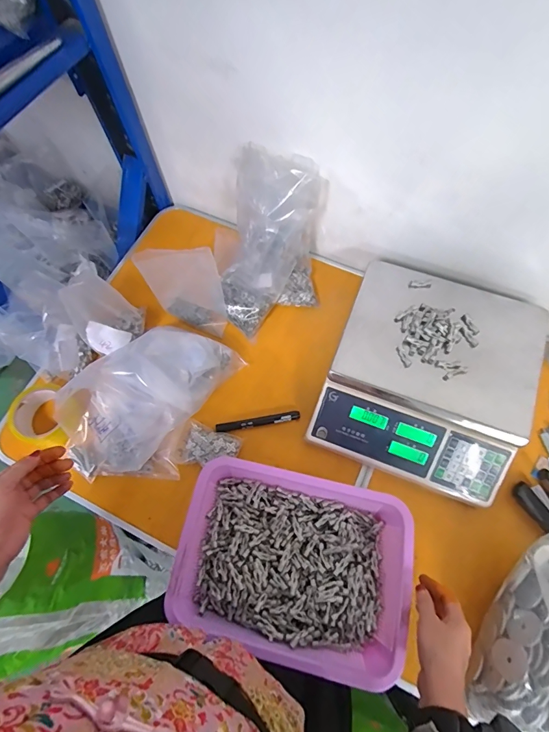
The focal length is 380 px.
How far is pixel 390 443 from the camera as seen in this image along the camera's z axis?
58.5 cm

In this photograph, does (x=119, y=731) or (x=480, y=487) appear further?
(x=480, y=487)

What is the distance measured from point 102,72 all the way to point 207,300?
376 mm

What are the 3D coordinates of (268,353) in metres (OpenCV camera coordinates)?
(-0.011, -0.023, 0.690)

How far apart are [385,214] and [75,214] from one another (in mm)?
727

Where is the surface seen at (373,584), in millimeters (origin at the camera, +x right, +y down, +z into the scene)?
(137, 302, 525)

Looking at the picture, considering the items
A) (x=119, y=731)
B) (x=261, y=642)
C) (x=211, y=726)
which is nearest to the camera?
(x=119, y=731)

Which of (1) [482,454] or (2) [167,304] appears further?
(2) [167,304]

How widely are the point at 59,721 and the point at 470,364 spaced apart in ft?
1.890

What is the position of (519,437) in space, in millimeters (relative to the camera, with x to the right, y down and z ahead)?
(340, 100, 527)

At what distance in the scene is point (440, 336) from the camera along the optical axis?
56.7cm

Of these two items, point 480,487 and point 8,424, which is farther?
point 8,424

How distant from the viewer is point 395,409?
0.569 metres

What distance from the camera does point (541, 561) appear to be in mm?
496

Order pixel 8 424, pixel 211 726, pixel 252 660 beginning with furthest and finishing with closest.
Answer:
pixel 8 424 → pixel 252 660 → pixel 211 726

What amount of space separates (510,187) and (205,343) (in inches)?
19.64

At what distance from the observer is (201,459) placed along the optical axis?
60.9 centimetres

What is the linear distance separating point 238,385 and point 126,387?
19.3cm

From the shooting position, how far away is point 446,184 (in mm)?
520

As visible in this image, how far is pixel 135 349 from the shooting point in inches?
23.58

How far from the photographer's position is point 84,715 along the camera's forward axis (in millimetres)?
218

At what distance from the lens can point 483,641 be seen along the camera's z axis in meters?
0.498

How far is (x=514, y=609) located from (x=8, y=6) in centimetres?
100.7
